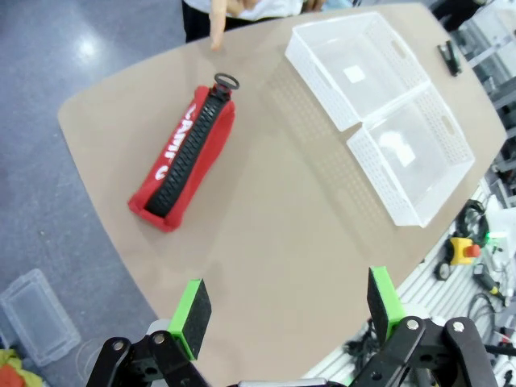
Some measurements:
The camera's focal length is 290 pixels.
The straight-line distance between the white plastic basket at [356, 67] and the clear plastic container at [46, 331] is 155.7cm.
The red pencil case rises 10.8cm from the table.
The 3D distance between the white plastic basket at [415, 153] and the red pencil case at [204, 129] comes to 48.1cm.
